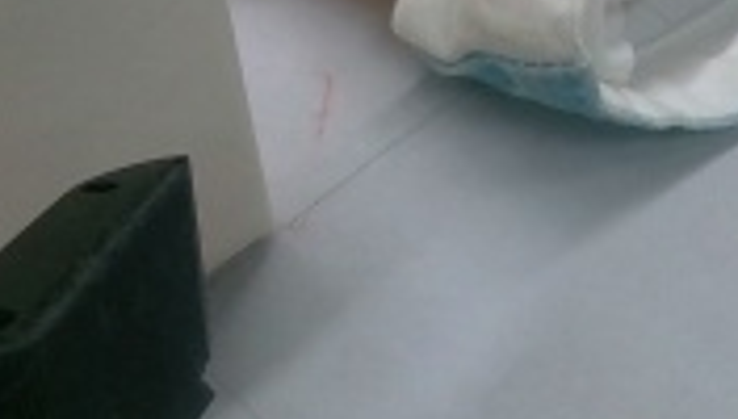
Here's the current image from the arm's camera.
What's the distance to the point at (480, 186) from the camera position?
approximately 0.189 m
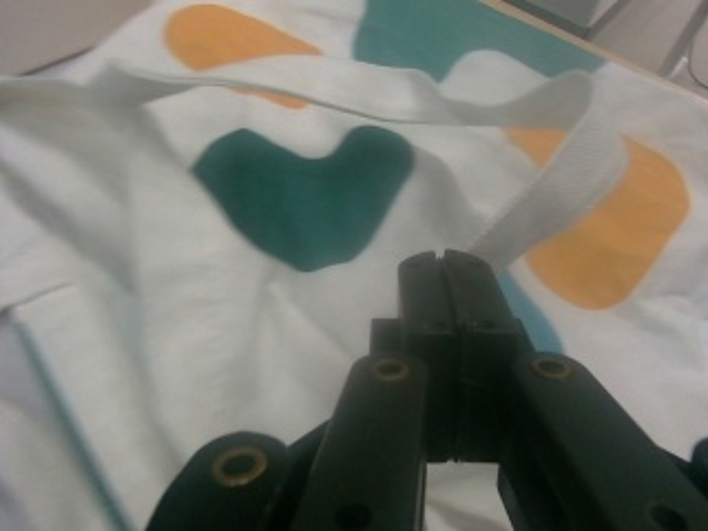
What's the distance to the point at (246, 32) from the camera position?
approximately 0.289 m
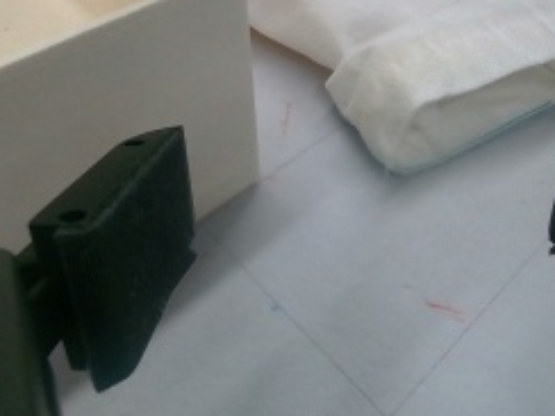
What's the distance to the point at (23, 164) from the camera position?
approximately 0.119 m
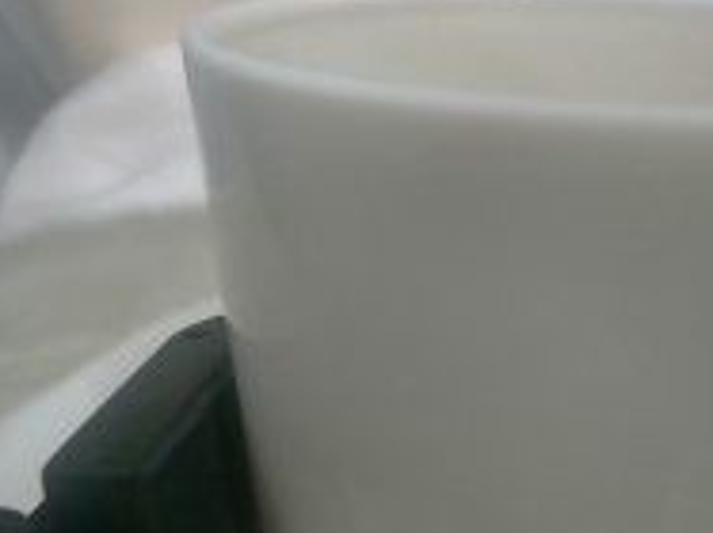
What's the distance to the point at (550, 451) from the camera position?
approximately 0.057 m
